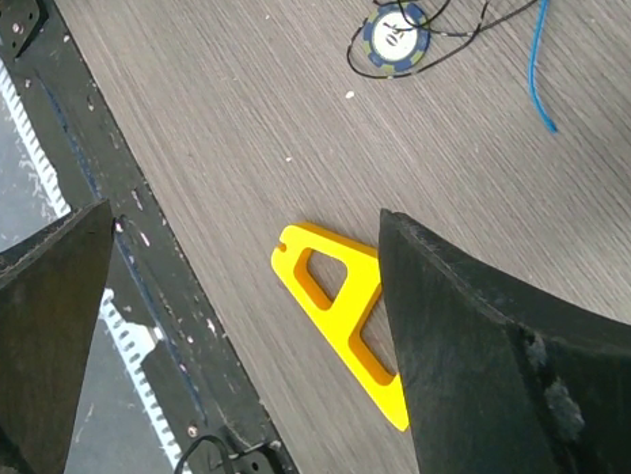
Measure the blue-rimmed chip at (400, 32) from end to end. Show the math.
Real span ≈ 4.0 cm
Edge pixels: (371, 62), (422, 11)
Apparent span = √((422 − 371)² + (62 − 11)²) = 72 px
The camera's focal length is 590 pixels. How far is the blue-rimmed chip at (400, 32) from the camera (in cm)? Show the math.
Distance from the camera = focal length × real span ÷ apparent span = 590 × 4.0 ÷ 72 = 32.8 cm
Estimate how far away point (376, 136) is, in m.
0.348
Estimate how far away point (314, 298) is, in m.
0.371
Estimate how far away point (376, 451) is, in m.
0.368
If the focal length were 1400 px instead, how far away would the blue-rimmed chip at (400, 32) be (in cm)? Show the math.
Distance from the camera = focal length × real span ÷ apparent span = 1400 × 4.0 ÷ 72 = 77.8 cm
